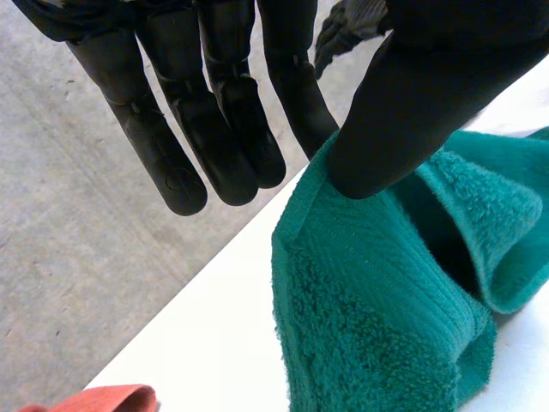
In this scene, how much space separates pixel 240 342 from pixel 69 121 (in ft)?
1.580

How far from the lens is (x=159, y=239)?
0.663 metres

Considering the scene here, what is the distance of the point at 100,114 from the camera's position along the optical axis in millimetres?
617

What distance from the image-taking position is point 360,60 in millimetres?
1093

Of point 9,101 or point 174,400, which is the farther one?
point 9,101

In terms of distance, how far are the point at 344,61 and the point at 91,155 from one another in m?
0.790

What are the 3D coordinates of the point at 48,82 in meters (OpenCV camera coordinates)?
(-0.389, -0.216, 0.572)

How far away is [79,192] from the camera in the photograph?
1.923 feet

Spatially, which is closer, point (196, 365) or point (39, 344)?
point (196, 365)

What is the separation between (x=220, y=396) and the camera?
357 mm

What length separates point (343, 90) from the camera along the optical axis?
1029 mm

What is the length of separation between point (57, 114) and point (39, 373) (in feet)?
1.403

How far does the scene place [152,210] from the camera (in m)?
0.659

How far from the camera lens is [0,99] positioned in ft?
1.744

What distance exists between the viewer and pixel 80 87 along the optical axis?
60.1cm

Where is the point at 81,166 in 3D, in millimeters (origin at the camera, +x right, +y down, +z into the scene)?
(-342, -76, 592)

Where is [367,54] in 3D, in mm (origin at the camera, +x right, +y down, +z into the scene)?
(308, -515, 1118)

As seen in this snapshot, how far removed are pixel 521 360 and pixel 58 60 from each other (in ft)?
2.441

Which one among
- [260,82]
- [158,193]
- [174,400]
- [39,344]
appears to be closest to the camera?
[174,400]

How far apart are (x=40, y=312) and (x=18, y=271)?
0.074 metres

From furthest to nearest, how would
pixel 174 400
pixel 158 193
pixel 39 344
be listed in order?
pixel 158 193
pixel 39 344
pixel 174 400

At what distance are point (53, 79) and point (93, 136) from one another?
11.2cm

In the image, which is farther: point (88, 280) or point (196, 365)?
point (88, 280)
